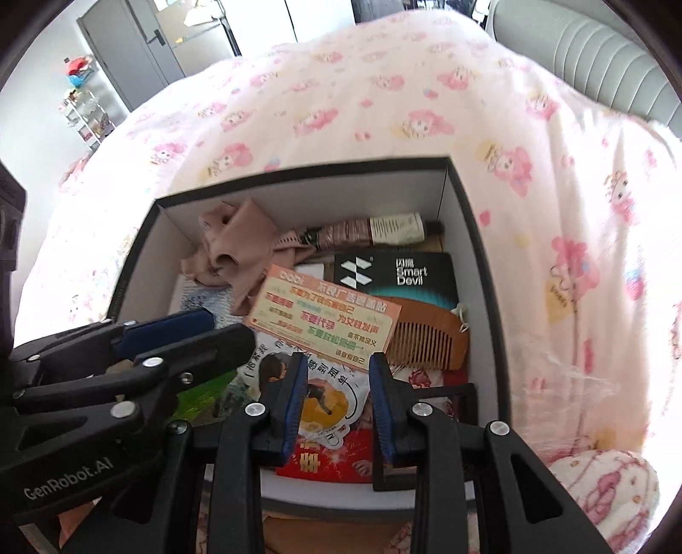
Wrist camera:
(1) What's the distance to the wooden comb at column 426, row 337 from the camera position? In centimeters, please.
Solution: 17.9
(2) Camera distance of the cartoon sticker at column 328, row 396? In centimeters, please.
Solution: 17.5
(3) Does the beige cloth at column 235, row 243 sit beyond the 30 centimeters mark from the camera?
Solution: no
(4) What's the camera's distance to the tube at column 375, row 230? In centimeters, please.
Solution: 23.3
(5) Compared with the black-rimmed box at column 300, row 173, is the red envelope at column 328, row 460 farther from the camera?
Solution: no
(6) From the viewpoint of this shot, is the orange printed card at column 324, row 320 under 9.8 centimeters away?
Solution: no
